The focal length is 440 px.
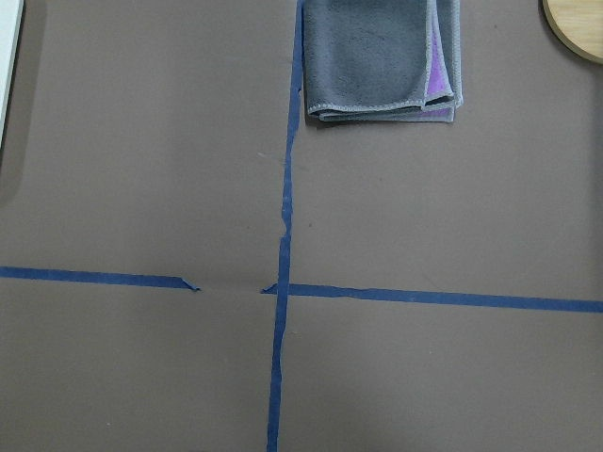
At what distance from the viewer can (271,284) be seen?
383 mm

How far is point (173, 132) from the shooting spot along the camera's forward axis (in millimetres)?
394

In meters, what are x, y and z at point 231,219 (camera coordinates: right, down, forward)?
(-0.064, -0.004, 0.388)

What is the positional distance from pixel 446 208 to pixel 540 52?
6.46 inches

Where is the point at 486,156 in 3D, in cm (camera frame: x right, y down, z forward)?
(16.2, -6.0, 38.3)

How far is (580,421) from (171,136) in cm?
43.2

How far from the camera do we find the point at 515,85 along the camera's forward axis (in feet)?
1.266

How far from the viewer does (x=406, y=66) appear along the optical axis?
0.374 metres

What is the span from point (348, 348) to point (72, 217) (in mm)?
273

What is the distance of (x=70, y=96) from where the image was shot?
400 millimetres

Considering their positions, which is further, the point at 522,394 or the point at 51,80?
the point at 51,80

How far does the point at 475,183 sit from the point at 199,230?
24.7 cm

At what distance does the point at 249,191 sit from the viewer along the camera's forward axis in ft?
1.275

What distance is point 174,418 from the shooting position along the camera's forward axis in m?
0.379

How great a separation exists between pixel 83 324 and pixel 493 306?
36.0 centimetres

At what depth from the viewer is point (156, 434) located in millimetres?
378

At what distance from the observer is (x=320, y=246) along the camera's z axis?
383 mm

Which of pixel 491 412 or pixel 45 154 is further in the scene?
pixel 45 154

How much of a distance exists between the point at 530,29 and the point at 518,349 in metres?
0.283

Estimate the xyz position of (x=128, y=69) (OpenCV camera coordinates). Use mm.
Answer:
(-160, -143, 399)
